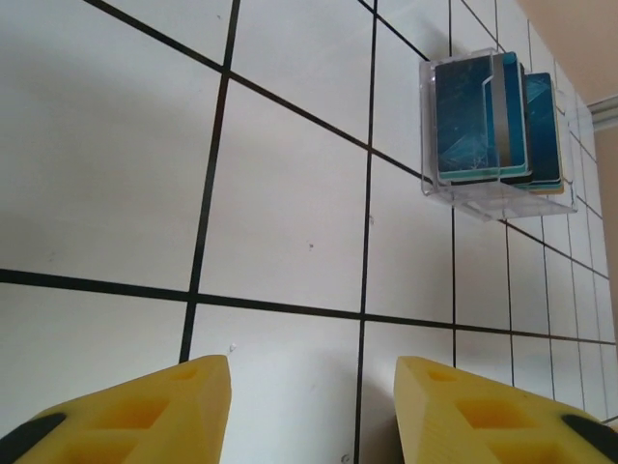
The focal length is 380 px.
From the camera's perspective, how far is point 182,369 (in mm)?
82

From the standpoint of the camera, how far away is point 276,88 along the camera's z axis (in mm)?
189

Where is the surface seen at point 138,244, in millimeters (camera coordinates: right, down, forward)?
(-60, 4, 136)

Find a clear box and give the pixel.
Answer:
(454,193)

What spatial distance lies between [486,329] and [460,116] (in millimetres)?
167

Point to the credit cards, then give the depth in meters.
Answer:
(466,116), 0.266 meters

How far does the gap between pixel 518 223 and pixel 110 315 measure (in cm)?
37.5

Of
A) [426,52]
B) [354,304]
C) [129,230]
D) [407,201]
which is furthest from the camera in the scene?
[426,52]

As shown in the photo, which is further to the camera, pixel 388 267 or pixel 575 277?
pixel 575 277

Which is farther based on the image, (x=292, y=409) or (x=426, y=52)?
(x=426, y=52)

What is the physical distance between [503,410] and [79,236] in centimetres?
12.7

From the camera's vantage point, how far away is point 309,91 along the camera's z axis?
0.670 feet

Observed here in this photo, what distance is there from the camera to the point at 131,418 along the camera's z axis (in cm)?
7.2

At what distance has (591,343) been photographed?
0.498 metres

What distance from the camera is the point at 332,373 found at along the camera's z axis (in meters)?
0.190

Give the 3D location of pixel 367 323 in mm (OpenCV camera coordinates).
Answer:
(33, 49, 211)

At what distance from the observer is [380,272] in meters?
0.225

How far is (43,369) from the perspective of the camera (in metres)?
0.113

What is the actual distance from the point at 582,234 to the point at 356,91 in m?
0.480
